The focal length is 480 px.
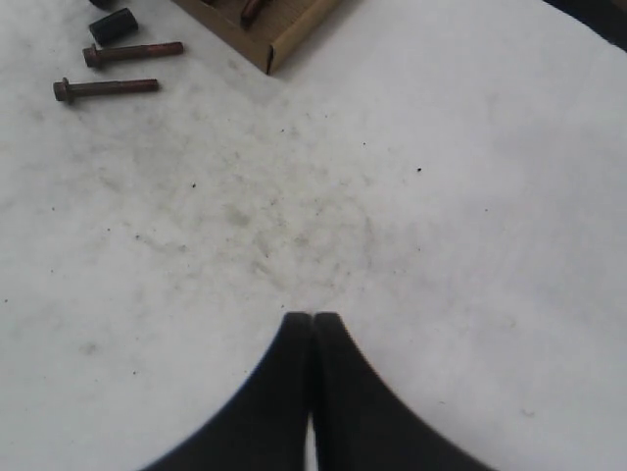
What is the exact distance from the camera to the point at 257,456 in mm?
62

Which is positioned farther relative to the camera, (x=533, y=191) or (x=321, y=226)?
(x=533, y=191)

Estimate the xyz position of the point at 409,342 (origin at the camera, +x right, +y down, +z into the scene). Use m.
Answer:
(0.070, 0.097, 0.360)

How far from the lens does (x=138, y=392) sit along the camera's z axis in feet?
1.069

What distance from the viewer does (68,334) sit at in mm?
329

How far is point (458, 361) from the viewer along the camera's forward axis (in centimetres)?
36.2

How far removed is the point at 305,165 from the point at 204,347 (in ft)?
0.516

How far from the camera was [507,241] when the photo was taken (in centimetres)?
39.3

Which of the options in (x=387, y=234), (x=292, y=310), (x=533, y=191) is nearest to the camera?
(x=292, y=310)

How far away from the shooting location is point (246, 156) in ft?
1.244

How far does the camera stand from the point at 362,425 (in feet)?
0.232

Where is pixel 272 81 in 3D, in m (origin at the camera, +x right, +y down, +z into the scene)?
(-0.035, -0.110, 0.399)

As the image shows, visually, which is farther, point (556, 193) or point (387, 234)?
point (556, 193)

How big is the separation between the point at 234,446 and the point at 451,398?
32.8 cm

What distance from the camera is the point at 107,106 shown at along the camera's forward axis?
37.3cm

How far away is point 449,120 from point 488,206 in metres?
0.081

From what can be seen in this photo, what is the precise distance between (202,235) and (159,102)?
0.372ft
